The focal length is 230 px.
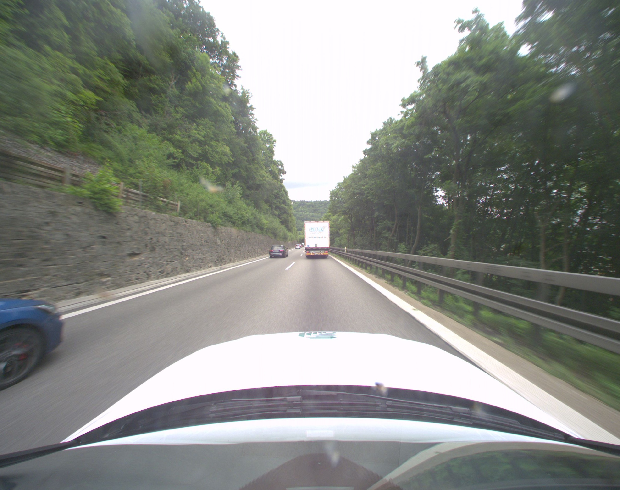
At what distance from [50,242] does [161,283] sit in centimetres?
354

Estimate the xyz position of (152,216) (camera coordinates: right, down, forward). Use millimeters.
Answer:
(-7398, -1228, 10606)

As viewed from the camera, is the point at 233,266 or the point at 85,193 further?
the point at 233,266

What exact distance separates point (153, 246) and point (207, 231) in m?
5.93

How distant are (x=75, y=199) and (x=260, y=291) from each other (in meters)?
6.37

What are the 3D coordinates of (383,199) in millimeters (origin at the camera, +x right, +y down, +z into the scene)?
(7382, -4592, 24654)

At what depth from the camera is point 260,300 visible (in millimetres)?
6335

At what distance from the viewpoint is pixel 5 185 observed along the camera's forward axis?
5.59 m

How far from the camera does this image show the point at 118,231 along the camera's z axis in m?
8.51

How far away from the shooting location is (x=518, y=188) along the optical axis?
1373cm

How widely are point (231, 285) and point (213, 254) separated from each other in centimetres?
796

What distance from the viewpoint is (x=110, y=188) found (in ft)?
26.6

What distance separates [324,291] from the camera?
7384 mm

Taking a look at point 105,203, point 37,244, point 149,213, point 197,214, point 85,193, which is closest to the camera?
point 37,244

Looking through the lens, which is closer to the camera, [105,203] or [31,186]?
[31,186]

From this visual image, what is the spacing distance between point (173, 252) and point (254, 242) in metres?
16.6

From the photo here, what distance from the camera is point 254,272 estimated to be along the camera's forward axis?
12.9 metres

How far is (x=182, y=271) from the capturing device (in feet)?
38.8

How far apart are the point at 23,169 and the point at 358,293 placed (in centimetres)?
1001

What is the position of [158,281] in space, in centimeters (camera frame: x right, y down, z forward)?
(-645, 153, 957)

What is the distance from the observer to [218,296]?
6.88 meters

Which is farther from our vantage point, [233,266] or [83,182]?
[233,266]

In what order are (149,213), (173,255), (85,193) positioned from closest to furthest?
(85,193) < (149,213) < (173,255)
